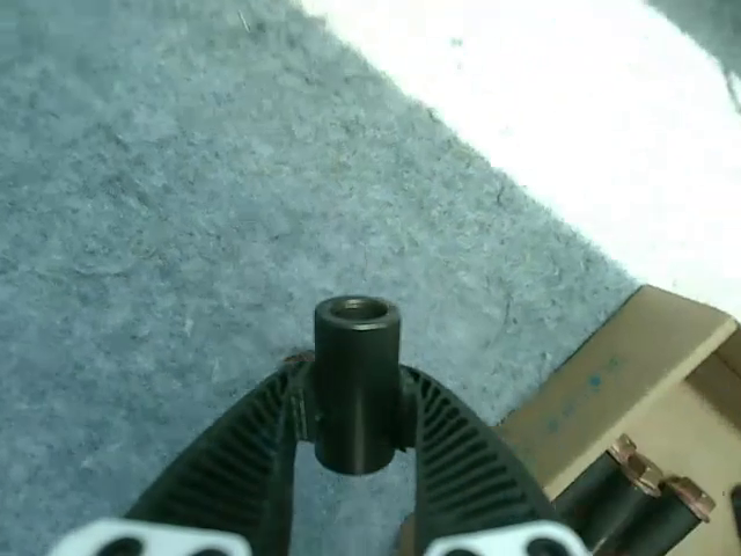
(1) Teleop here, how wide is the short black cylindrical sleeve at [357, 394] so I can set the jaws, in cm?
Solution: 1.8 cm
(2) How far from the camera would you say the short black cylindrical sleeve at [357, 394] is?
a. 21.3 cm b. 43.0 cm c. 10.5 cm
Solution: c.
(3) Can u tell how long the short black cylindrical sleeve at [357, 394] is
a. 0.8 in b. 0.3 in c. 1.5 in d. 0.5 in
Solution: c.
